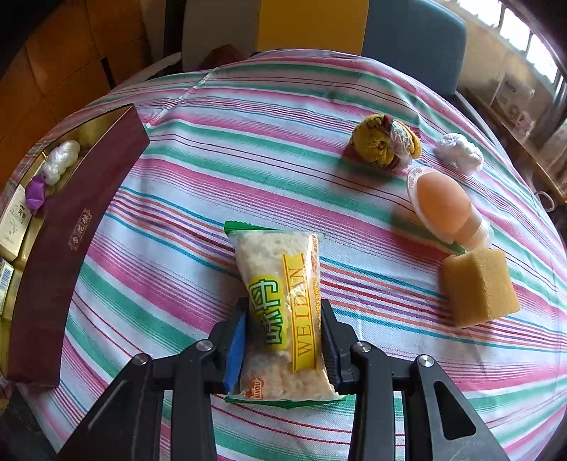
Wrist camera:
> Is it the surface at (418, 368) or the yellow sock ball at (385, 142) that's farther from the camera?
the yellow sock ball at (385, 142)
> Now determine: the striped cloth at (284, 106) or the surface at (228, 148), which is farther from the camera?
the striped cloth at (284, 106)
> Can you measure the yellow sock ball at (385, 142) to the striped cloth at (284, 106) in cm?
roughly 14.0 centimetres
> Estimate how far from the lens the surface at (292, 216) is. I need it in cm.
roughly 15.3 centimetres
